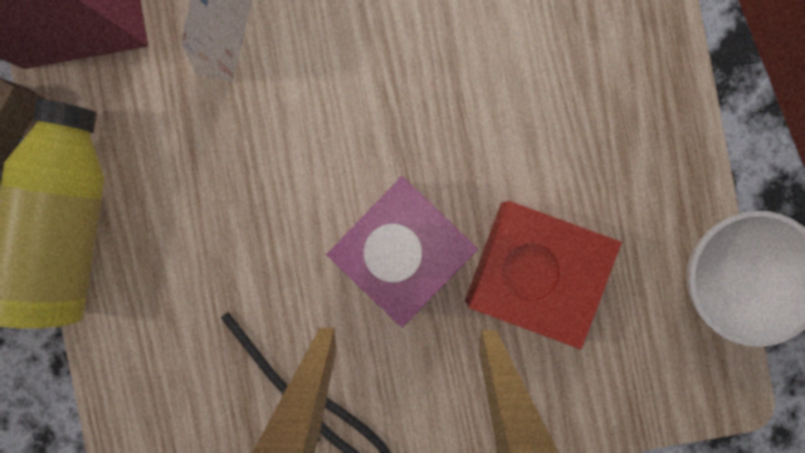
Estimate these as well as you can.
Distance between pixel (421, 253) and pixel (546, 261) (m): 0.080
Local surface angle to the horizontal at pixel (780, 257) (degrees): 46
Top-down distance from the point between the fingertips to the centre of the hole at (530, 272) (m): 0.071
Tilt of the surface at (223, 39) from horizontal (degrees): 90
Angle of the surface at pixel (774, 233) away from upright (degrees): 33
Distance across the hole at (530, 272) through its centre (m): 0.034
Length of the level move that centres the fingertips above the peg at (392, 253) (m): 0.013
